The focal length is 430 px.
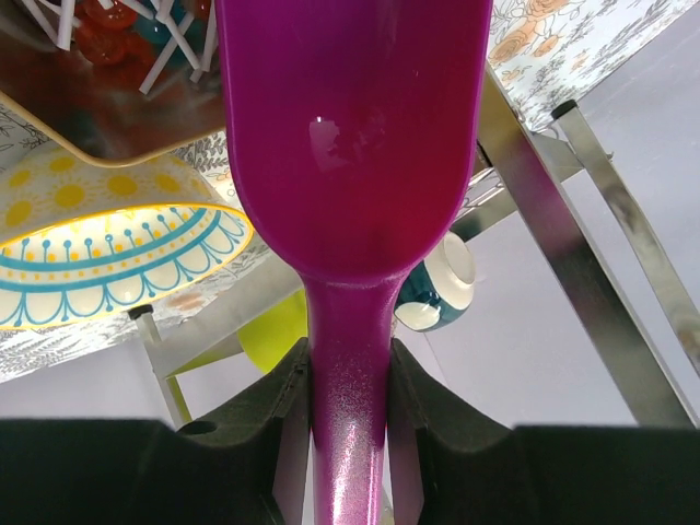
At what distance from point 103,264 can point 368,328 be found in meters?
0.19

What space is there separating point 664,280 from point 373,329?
35.2 cm

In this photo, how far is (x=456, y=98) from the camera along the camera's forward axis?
84 mm

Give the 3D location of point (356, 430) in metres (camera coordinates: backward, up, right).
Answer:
(-0.107, -0.041, 0.001)

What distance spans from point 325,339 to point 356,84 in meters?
0.06

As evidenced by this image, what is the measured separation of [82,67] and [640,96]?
0.45 metres

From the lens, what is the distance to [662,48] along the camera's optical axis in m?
0.36

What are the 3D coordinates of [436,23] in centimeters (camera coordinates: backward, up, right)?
(-7.9, 4.5, 1.6)

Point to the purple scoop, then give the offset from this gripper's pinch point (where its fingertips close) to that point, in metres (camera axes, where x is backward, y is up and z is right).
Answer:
(351, 143), offset (0.060, 0.045, 0.002)

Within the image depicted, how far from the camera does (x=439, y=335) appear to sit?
699mm

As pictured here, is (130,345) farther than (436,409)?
Yes

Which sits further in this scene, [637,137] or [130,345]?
[130,345]

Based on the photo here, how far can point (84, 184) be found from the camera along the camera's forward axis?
5.73 inches

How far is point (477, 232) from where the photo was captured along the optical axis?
486mm

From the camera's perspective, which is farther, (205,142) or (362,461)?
(205,142)

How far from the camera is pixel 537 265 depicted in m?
0.53

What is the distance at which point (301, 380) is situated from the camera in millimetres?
90

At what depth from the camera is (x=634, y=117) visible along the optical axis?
40.7cm
